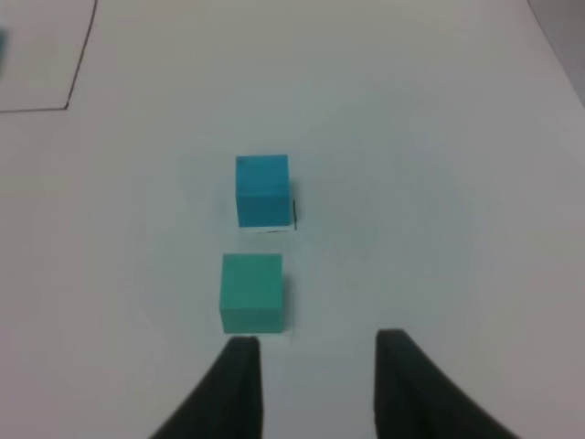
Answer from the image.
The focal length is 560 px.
Measured sideways from the fingers, the position of the teal-green cube located at column 251, row 293 is 0.9 inches left.
Looking through the camera, the sky-blue cube located at column 263, row 189 is about 16.2 inches away.
In the gripper's forward direction, the gap from the tips to the teal-green cube located at column 251, row 293 measures 8.5 inches.
